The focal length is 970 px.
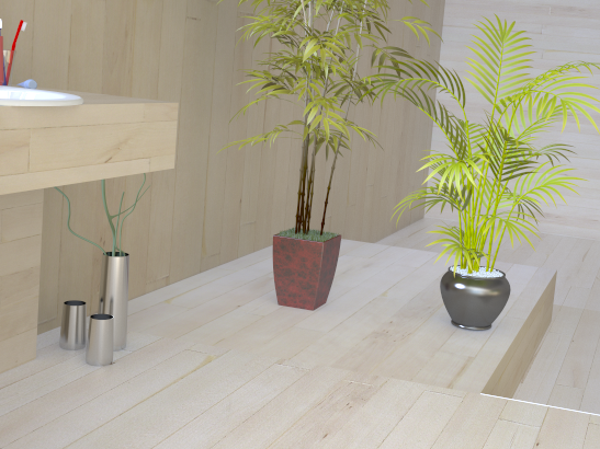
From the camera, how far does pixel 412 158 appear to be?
7.23m

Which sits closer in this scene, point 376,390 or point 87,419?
point 87,419

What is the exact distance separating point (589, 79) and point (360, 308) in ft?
14.0

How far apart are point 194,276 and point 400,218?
10.9 ft

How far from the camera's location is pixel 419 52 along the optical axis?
6.99 metres

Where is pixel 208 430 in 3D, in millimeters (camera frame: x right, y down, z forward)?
(-219, 504, 2420)

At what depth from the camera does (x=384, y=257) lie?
470 cm

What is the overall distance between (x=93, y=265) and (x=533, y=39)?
4.95 metres

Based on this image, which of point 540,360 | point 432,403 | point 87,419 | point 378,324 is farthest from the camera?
point 540,360

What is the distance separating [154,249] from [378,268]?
1.17m

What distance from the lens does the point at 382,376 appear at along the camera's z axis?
9.58 ft

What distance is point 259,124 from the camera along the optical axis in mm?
4465

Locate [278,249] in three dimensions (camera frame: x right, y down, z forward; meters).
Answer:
(-0.08, 0.09, 3.61)

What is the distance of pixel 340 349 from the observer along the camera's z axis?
3157mm

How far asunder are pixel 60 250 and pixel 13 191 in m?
1.15

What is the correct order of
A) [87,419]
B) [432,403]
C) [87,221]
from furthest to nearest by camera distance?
[87,221], [432,403], [87,419]

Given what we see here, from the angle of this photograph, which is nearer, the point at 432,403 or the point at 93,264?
the point at 432,403

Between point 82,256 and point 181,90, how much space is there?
81cm

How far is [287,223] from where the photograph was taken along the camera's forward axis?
4.98 metres

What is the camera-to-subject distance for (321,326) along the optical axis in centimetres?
341

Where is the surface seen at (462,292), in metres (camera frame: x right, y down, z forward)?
(0.58, 0.24, 3.42)

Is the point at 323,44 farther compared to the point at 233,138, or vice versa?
the point at 233,138

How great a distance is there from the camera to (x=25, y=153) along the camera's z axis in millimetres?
2040
